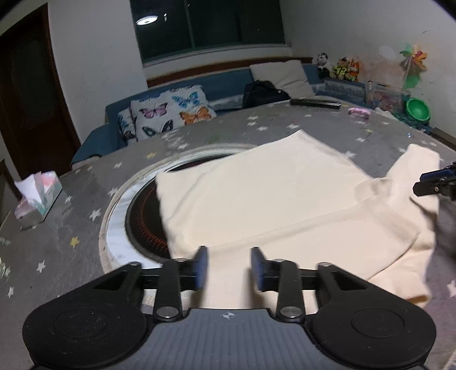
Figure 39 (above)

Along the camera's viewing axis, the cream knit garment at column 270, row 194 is 26 cm out.
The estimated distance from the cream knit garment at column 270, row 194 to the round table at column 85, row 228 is 28 cm.
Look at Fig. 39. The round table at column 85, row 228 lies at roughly 27 cm from the camera.
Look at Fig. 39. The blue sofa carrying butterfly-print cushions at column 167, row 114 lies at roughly 138 cm from the camera.
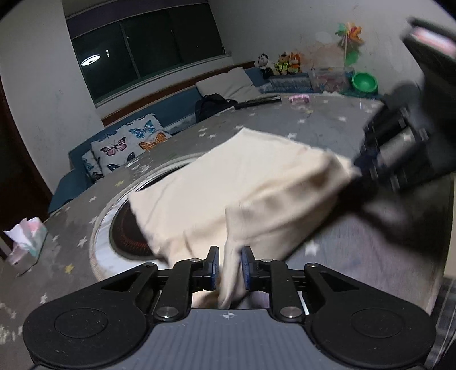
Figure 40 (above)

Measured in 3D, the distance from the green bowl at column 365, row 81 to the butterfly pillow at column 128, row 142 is 210 cm.
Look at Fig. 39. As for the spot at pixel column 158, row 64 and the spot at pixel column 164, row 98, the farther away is the spot at pixel column 158, row 64.
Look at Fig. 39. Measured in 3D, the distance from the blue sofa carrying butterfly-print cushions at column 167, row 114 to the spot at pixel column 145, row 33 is 149 cm.
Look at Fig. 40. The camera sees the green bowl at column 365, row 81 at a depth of 142 cm.
